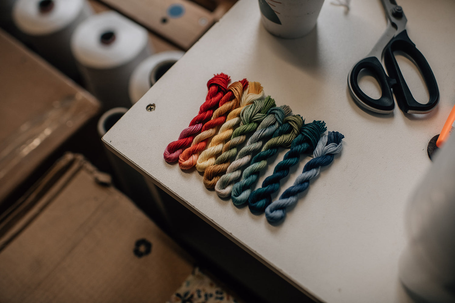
Query: Quick check: width of the thread spool at pixel (109, 55) (cm)? A rough figure will do. Say it as you would aloud.
Result: twelve centimetres
Query: Quick check: width of the scissors handle loop at pixel (400, 81) (cm)? A rough figure will do. Say it as you would aloud.
Result: four centimetres
Query: longest dimension the light blue thread skein at pixel (306, 175)
Report lengths in cm. A rough figure will do. Say it as you would aloud.
Result: ten centimetres
Query: Need to know how long the twisted thread skein at pixel (251, 149) is before moving on. Report lengths in cm. A rough figure will do. Say it as you would aloud.
Result: ten centimetres
Query: The dark navy thread skein at pixel (286, 164) length (cm)? A rough figure will do. Say it as you would aloud.
Result: ten centimetres
Query: Work out how long the red thread skein at pixel (200, 118) is. Report lengths in cm. A rough figure will do. Say it as you would aloud.
Result: ten centimetres
